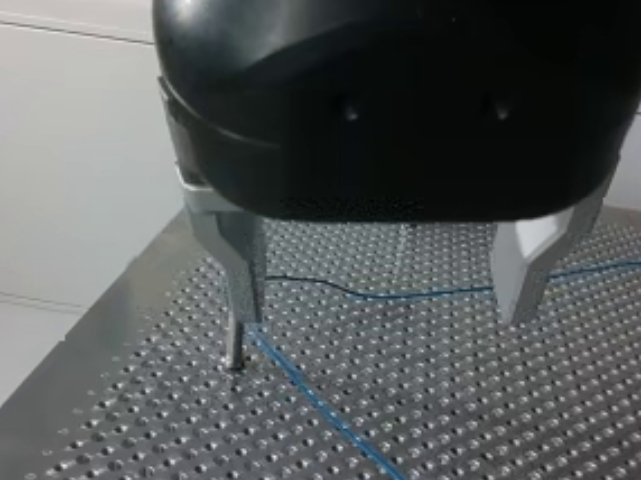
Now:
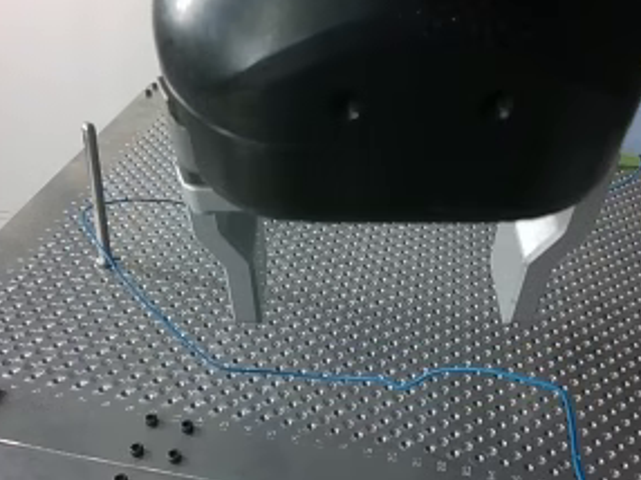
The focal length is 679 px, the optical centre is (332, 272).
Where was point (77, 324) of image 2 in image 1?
[212, 457]
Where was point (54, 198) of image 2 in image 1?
[148, 276]
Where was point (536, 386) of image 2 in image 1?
out of view
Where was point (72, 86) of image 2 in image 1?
[115, 160]
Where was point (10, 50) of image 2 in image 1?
[49, 119]
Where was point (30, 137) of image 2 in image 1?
[61, 215]
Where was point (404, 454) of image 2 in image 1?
out of view
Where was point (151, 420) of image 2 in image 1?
out of view
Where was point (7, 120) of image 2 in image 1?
[38, 195]
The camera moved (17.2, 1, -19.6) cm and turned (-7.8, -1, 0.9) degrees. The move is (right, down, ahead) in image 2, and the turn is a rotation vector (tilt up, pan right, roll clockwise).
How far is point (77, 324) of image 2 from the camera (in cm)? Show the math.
Match in image 1: (212, 457)
Lens distortion: small
With the camera's turn undone = (212, 457) rotated by (7.8, 1, -0.9) degrees = (229, 362)
Disparity in x = 229 - 77 = 152 px
Pixels from centre = 229 - 332 = -103 px
Depth = (focal length * move right - pixels from centre * move ahead) / disparity = (679 * 17.2 - (-103) * (-19.6)) / 152 = (11678.8 - 2018.8) / 152 = 9660 / 152 = 63.6 cm
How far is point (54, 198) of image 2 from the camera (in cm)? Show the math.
Match in image 1: (148, 276)
Lens distortion: small
With the camera's turn undone = (148, 276) rotated by (7.8, 1, -0.9) degrees = (159, 186)
Disparity in x = 159 - 54 = 105 px
Pixels from centre = 159 - 332 = -173 px
Depth = (focal length * move right - pixels from centre * move ahead) / disparity = (679 * 17.2 - (-173) * (-19.6)) / 105 = (11678.8 - 3390.8) / 105 = 8288 / 105 = 78.9 cm
